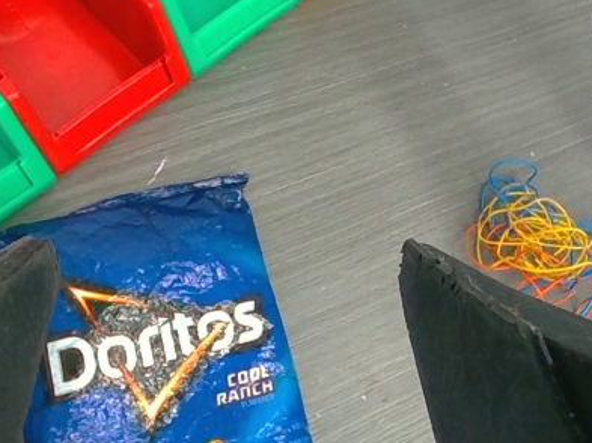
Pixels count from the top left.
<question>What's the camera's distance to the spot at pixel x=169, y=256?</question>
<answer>379 millimeters</answer>
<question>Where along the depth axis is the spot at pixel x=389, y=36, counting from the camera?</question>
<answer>511 millimeters</answer>
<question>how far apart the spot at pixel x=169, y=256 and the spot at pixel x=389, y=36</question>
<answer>277 millimeters</answer>
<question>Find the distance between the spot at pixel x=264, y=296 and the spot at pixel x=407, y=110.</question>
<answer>205 millimeters</answer>
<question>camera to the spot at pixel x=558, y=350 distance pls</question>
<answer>84 millimeters</answer>
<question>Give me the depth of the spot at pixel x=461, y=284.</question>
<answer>115 millimeters</answer>
